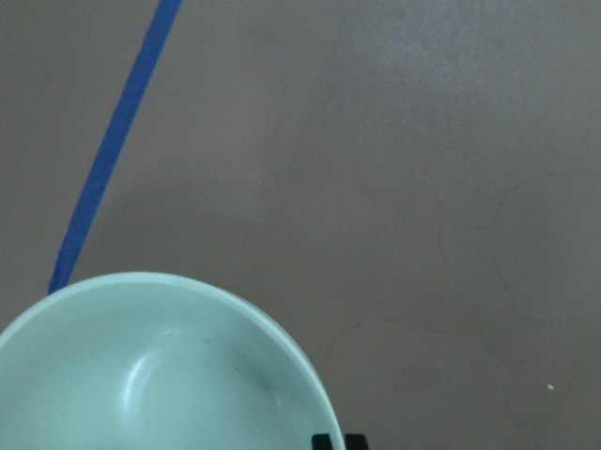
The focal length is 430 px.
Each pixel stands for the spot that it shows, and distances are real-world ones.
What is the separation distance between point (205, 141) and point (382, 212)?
8.8 cm

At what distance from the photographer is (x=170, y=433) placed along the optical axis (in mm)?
190

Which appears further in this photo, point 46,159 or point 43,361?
point 46,159

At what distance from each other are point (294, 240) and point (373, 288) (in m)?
0.042

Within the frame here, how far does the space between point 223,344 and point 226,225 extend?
2.08 inches

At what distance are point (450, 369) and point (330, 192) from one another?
0.096 m

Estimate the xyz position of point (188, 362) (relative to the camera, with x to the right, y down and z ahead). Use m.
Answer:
(-0.049, 0.061, 0.189)

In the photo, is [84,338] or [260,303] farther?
[260,303]

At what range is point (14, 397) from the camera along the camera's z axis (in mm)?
164

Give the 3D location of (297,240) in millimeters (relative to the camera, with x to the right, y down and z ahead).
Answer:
(-2, 8, 197)

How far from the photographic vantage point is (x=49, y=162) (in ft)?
0.667

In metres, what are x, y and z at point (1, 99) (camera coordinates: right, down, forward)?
(-0.142, -0.059, 0.205)

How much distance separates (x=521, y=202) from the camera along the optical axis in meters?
0.193

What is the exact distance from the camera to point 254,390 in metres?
0.189

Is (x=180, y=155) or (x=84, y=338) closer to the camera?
(x=84, y=338)

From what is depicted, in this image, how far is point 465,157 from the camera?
0.638 feet

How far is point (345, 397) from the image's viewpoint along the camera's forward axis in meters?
0.194

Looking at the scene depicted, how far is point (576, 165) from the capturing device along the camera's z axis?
0.192 metres

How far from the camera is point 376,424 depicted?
0.193m

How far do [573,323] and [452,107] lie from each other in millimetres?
110

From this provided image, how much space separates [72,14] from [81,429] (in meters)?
0.187
